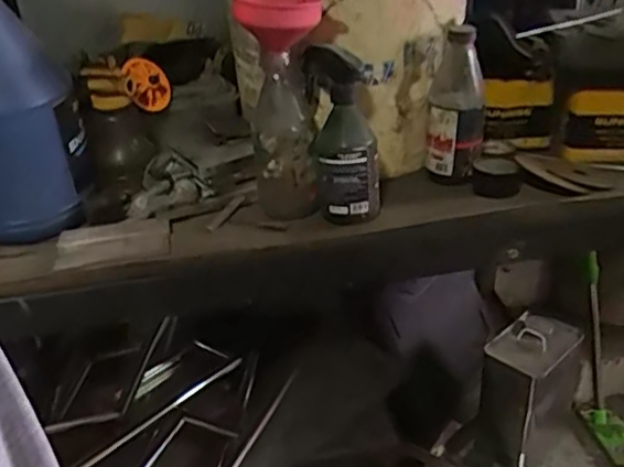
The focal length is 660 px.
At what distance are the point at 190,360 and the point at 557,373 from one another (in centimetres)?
63.0

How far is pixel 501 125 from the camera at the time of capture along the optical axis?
0.800m

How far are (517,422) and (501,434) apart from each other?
6.3 centimetres

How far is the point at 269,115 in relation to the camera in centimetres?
64.4

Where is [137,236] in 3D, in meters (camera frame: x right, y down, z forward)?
(-0.178, 0.003, 0.668)

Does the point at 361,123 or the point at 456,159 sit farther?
the point at 456,159

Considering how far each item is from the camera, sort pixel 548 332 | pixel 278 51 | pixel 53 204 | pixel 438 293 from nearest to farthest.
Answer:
pixel 278 51
pixel 53 204
pixel 548 332
pixel 438 293

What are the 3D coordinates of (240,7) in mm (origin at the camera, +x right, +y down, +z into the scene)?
(-66, -209, 606)

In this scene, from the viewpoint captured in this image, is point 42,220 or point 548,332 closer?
point 42,220

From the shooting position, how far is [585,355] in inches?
73.12

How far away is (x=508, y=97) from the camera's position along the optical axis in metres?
0.744

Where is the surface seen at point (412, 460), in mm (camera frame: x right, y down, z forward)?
(181, 409, 1178)

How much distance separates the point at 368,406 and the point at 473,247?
30.9 centimetres

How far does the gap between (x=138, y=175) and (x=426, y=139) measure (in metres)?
0.324

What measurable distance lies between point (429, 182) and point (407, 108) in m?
0.086

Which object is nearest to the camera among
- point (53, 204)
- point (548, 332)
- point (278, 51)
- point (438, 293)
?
point (278, 51)

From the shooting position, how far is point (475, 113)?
744 mm

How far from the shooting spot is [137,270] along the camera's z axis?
2.090ft

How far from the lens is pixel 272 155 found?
0.657 meters

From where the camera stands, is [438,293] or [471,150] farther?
[438,293]

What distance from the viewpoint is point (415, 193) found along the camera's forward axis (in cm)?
71.1

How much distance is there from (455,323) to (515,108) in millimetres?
590

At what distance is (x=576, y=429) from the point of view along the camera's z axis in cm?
128.1
